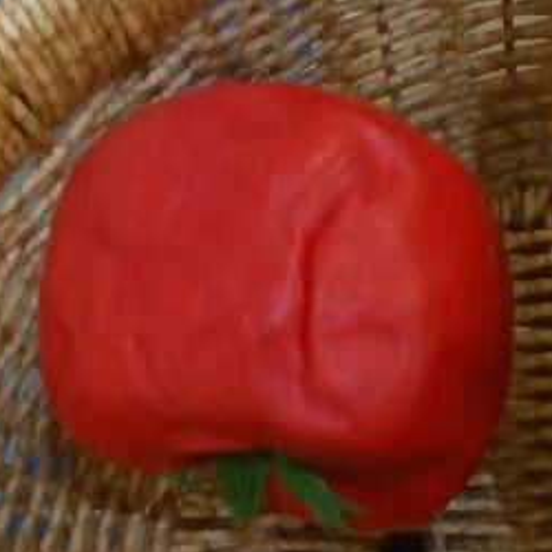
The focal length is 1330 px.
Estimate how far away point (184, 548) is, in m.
0.250
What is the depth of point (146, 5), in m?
0.221
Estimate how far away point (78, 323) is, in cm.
20.1
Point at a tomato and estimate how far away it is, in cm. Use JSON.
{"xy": [279, 283], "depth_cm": 19.4}
